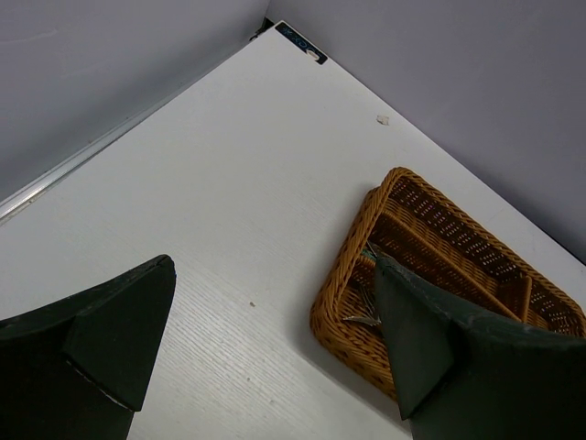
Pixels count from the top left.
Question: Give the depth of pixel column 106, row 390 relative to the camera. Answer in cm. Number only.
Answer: 9.4

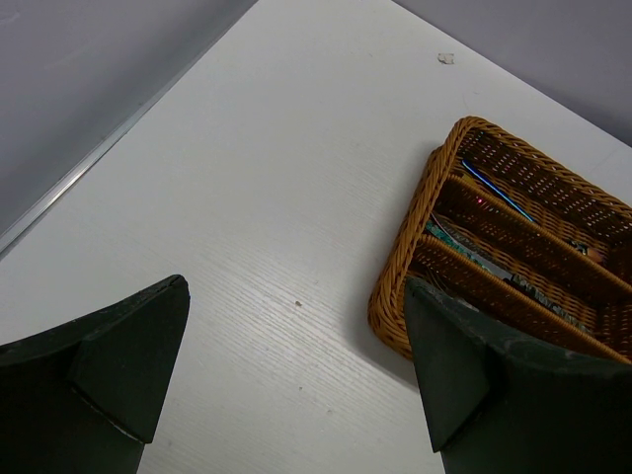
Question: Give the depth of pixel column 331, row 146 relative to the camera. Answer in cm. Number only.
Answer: 46.7

